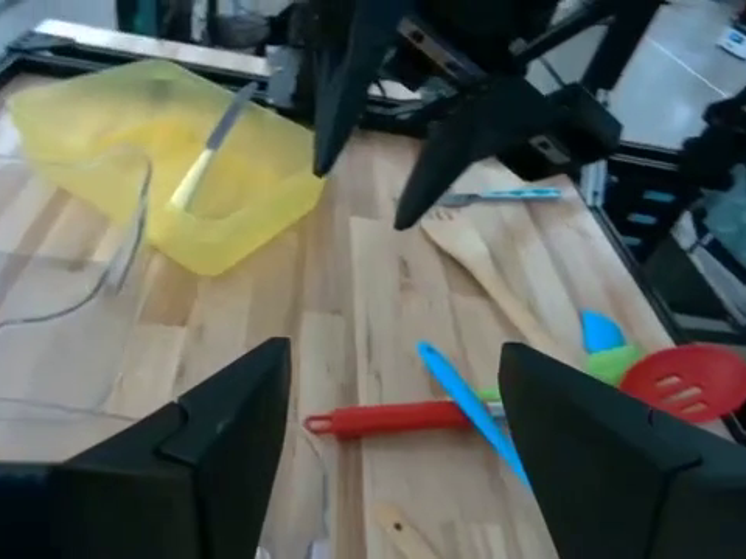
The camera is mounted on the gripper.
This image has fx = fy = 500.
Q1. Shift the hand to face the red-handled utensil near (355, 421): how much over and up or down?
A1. It needs 1 cm left and 15 cm down.

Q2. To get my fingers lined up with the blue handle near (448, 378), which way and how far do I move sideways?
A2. Approximately 6 cm right.

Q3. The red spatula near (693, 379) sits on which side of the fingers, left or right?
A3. Right for the red spatula near (693, 379).

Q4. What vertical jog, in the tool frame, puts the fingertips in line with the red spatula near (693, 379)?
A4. Offset is 15 cm down.

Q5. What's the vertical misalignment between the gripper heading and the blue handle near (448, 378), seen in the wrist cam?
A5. 13 cm down in the tool frame.

